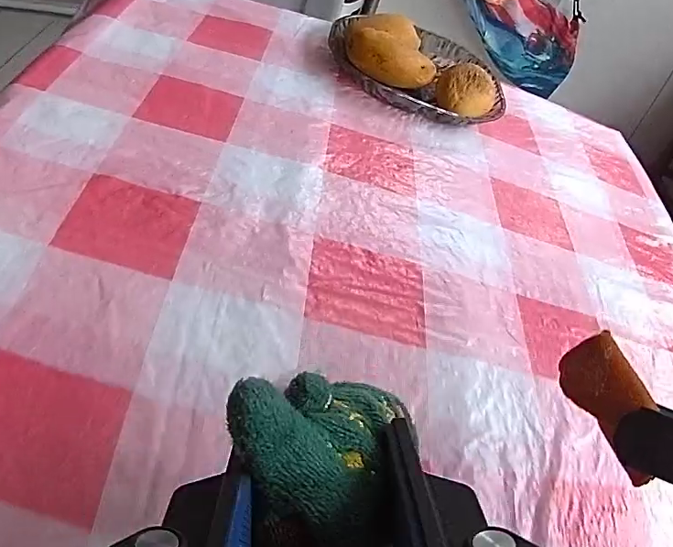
Operator: Which one is closer to the lens, the dish at x=417, y=66 or the green knitted toy at x=320, y=478, in this image? Reply in plain English.
Robot: The green knitted toy is closer to the camera.
Operator: Distance of the peel at x=604, y=382 from the lens? Reply in plain English.
Robot: I'd say 15.9 centimetres.
Operator: Distance from camera: which is greater, pixel x=495, y=64 or pixel x=305, y=93? Reply in plain English.
Robot: Pixel x=495, y=64 is deeper.
